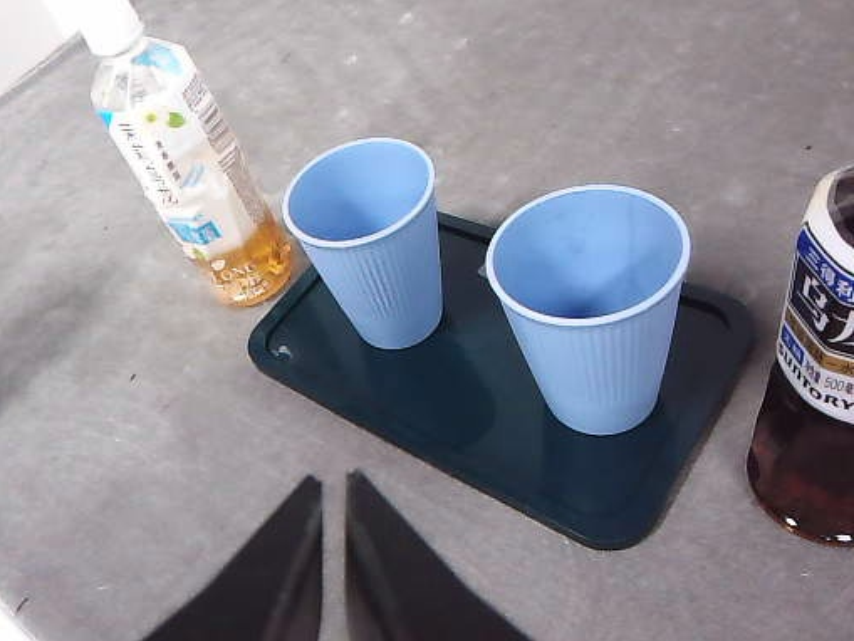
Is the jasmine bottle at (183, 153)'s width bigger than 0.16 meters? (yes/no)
No
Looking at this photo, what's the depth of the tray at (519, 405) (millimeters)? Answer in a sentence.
The depth of the tray at (519, 405) is 410 millimeters.
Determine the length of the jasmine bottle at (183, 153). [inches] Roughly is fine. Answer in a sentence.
The longest side of the jasmine bottle at (183, 153) is approximately 8 inches.
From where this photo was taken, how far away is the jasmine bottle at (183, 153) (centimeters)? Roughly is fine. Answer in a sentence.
The jasmine bottle at (183, 153) sits 44 centimeters from the camera.
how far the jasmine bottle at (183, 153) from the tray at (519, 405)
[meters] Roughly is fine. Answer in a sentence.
The estimated distance from the tray at (519, 405) to the jasmine bottle at (183, 153) is 0.24 meters.
